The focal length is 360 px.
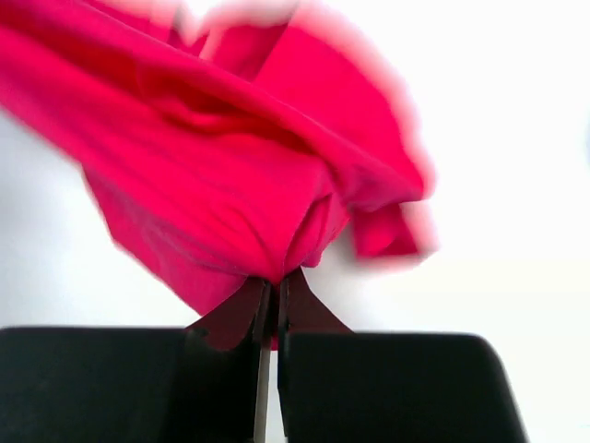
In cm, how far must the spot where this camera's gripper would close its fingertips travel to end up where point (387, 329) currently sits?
26.2

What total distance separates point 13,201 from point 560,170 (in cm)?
59.5

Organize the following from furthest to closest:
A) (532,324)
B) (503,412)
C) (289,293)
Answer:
1. (532,324)
2. (289,293)
3. (503,412)

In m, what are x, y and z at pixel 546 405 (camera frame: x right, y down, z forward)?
(0.254, 0.180, 0.361)

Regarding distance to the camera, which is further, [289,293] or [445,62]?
[445,62]

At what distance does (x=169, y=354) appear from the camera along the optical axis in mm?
32

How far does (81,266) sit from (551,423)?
52.0 cm

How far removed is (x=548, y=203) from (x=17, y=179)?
578 millimetres

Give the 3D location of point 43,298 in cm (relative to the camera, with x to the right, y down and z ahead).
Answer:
(-28.0, 8.0, 39.8)

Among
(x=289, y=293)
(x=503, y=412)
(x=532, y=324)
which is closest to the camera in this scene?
(x=503, y=412)

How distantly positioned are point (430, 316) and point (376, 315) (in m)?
0.055

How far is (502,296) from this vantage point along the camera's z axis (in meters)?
0.367

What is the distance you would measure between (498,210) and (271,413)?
377 mm

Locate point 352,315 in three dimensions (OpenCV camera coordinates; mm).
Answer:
(60, 92, 376)

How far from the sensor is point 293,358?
33 mm

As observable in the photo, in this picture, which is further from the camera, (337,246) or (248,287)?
(337,246)

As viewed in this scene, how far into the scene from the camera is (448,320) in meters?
0.370

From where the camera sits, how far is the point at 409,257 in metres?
0.372

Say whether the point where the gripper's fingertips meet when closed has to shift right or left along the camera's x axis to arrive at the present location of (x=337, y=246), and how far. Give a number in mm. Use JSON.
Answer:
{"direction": "right", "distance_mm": 51}

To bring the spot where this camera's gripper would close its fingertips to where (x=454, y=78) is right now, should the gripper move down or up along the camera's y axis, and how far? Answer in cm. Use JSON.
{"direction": "up", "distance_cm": 17.3}

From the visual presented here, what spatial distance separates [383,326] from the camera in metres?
0.374

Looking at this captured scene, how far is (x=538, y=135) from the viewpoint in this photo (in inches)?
14.59

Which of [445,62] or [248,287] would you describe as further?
[445,62]

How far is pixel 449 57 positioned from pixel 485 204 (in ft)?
0.524

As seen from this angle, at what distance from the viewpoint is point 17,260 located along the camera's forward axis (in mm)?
401

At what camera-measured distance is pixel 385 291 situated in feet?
1.231

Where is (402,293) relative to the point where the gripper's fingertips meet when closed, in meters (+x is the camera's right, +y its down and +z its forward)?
(0.117, 0.053, 0.225)
